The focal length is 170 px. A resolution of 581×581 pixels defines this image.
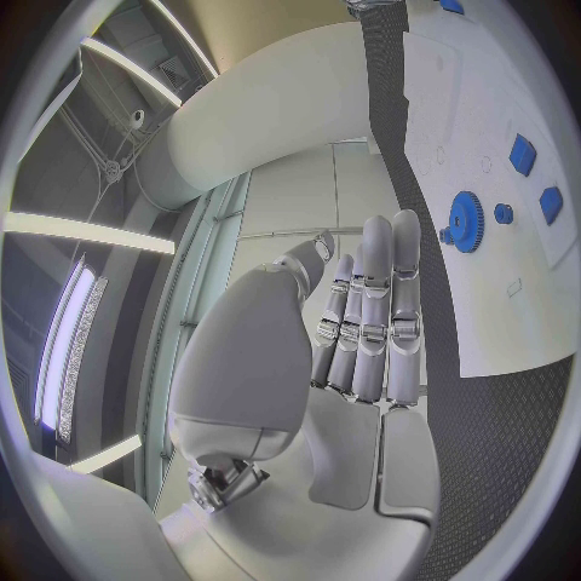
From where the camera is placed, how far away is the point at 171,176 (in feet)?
4.164

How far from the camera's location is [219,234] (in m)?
1.903

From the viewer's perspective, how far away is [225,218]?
1.964 meters

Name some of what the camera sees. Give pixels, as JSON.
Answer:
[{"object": "gear", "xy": [465, 220]}]

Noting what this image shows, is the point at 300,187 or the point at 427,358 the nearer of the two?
the point at 427,358

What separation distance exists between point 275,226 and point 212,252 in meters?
1.016

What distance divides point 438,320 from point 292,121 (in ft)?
4.260

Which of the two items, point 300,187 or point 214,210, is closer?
point 300,187

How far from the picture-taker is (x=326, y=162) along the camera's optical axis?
1347 mm

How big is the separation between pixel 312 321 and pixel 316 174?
3.449 feet

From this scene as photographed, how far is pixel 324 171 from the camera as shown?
1.316m

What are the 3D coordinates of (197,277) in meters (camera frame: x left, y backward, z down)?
(1.131, -1.767, -0.137)

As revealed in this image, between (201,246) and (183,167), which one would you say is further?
(201,246)

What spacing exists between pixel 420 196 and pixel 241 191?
216.2 centimetres

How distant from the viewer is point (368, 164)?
1.217 meters

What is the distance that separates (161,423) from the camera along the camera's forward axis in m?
1.154

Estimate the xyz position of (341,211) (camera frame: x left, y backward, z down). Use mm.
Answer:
(-364, -1154, -487)

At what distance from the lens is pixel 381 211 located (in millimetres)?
1058
